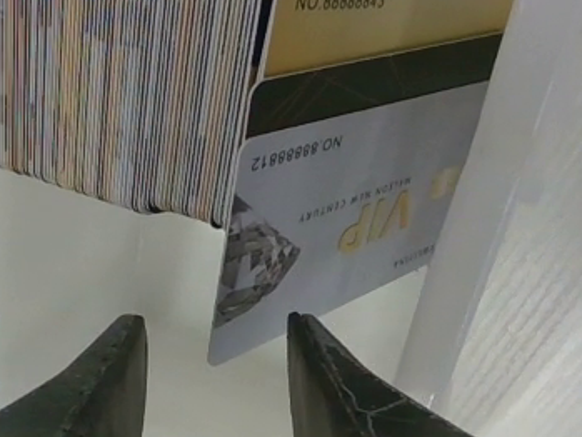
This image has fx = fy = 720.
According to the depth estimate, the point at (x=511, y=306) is 213mm from the camera.
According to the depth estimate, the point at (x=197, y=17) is 128mm from the camera.
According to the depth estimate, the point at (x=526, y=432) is 227mm from the camera.
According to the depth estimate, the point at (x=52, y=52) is 140mm from the camera.
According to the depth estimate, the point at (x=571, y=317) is 209mm from the camera.
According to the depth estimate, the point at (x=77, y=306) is 204mm from the camera.
